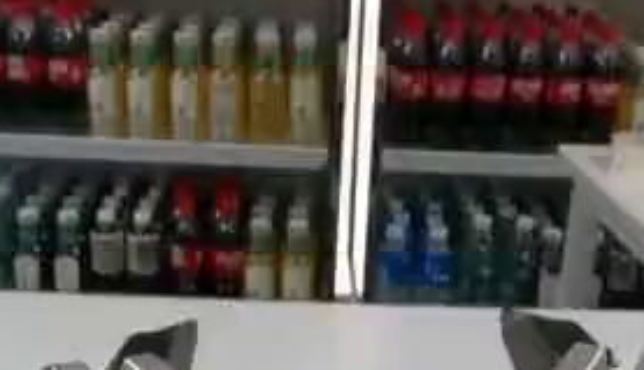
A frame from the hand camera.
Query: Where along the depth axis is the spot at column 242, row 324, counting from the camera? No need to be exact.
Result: 2 feet.
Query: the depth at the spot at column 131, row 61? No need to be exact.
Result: 5 feet.
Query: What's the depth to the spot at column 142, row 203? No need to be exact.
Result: 5 feet.
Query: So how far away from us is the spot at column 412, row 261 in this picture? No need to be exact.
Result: 5 feet.
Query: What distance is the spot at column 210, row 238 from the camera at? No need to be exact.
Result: 5 feet.
